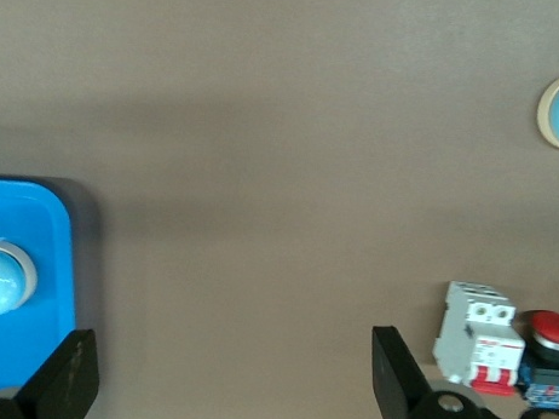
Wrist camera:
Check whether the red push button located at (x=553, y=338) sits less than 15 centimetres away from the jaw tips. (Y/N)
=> N
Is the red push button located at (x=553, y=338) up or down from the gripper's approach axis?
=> down
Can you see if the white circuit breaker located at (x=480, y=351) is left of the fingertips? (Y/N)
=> N
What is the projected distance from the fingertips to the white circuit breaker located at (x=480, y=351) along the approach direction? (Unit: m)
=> approximately 0.18 metres
